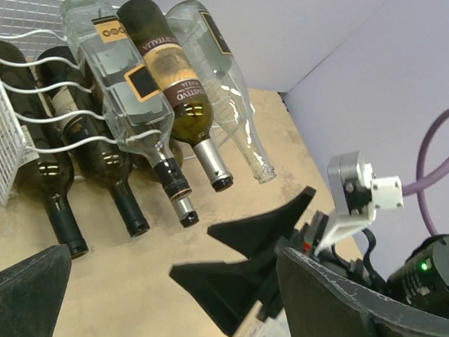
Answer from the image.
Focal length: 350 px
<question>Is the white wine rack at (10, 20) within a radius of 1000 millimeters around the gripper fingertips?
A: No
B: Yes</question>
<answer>B</answer>
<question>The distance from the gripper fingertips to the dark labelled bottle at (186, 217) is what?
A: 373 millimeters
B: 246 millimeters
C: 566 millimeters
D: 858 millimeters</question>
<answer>A</answer>
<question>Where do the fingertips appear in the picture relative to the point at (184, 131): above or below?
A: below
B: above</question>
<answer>A</answer>
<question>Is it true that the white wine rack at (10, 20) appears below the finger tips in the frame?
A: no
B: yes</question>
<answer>A</answer>
